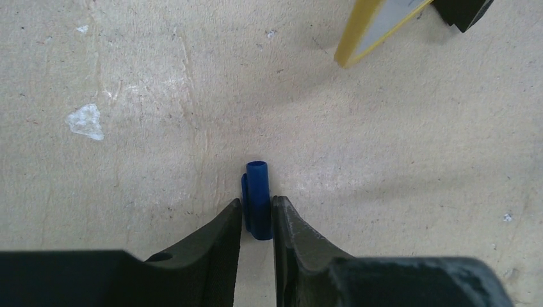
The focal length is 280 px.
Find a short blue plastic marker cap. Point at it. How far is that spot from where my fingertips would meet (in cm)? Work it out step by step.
Where the fingertips would meet: pixel (260, 201), depth ≈ 14.8 cm
Short blue plastic marker cap: pixel (257, 192), depth ≈ 14.2 cm
Forward = object depth - fingertip depth = 14.2 - 14.8 = -0.6 cm
Right of the fingertips ≈ -0.1 cm
Down from the fingertips ≈ -0.6 cm
Total distance = sqrt(forward^2 + right^2 + down^2) = sqrt((-0.6)^2 + (-0.1)^2 + (-0.6)^2) = 0.9 cm
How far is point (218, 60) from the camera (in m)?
0.132
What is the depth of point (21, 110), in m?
0.126
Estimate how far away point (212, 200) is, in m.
0.148
